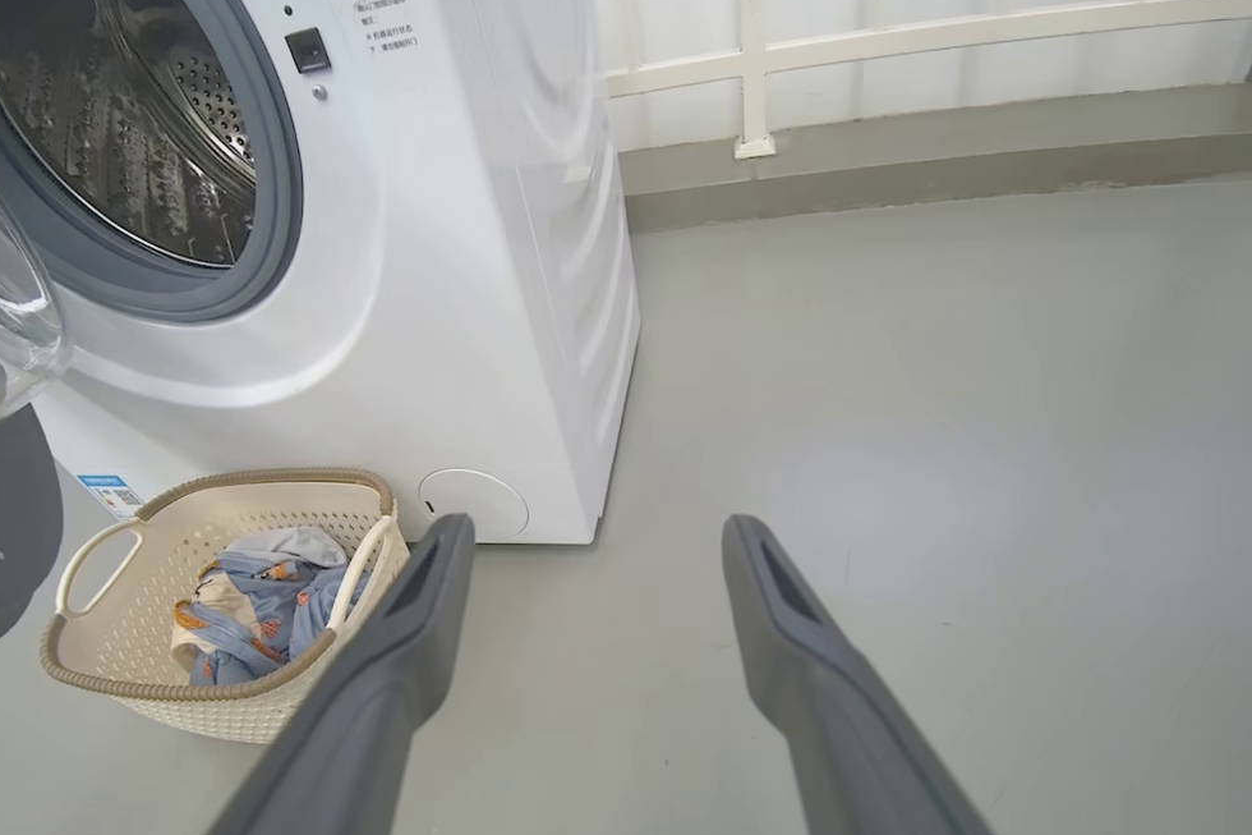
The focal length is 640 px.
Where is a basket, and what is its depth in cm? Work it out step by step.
Position in the image: (102, 651)
Edge pixels: (128, 704), (311, 468)
Span in the image = √((311 − 128)² + (704 − 468)²) = 299 px
Real span ≈ 22.9 cm
Depth = focal length × real span ÷ span in the image = 640 × 22.9 ÷ 299 = 49.0 cm
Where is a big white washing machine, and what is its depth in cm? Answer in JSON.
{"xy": [297, 155], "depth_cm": 40.5}
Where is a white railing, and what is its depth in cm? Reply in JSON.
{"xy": [977, 33], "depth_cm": 96.8}
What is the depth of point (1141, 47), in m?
1.027
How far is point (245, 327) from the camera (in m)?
0.508
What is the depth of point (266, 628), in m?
0.535
